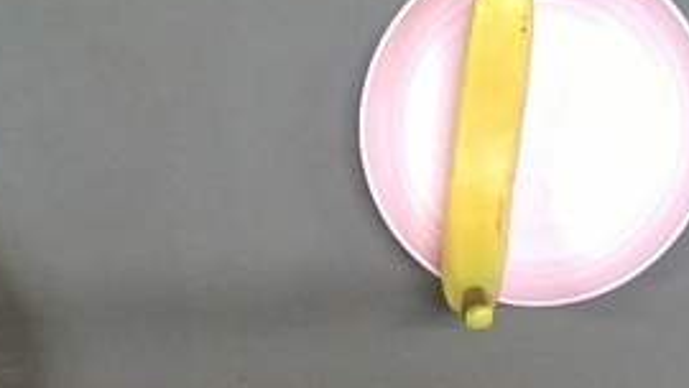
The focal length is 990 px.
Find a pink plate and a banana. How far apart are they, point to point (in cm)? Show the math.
Pink plate: pixel (618, 141), depth: about 56.0 cm
Banana: pixel (481, 131), depth: about 52.9 cm
Offset across the image: about 7.9 cm
Depth offset = 56.0 - 52.9 = 3.1 cm
Total distance = sqrt(offset across the image^2 + depth offset^2) = sqrt(7.9^2 + 3.1^2) = 8.5 cm
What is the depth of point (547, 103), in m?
0.56
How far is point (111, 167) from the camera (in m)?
0.58
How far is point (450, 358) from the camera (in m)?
0.59
